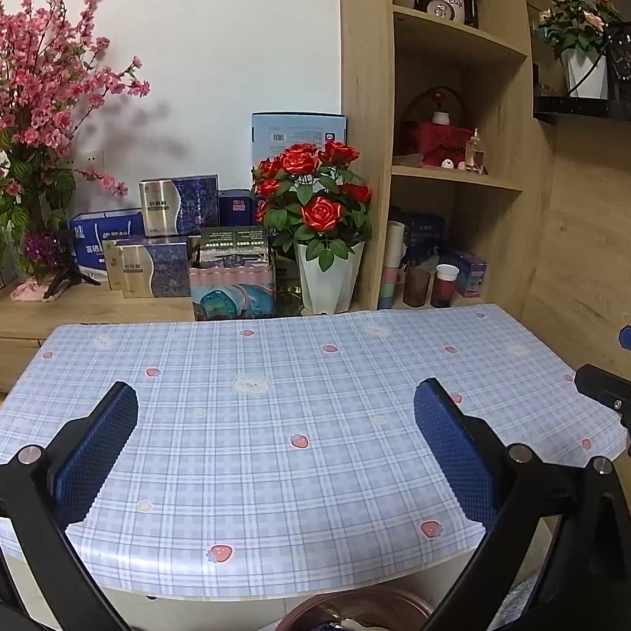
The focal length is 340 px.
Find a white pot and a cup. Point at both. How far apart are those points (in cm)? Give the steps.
White pot: pixel (326, 289), depth ≈ 82.6 cm
Cup: pixel (447, 274), depth ≈ 85.9 cm
Difference across the image ≈ 35.2 cm
Depth difference = 85.9 - 82.6 = 3.3 cm
Total distance = sqrt(difference across the image^2 + depth difference^2) = sqrt(35.2^2 + 3.3^2) = 35.4 cm
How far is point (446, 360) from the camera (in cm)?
63.7
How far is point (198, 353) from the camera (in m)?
0.674
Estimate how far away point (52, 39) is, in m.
0.714
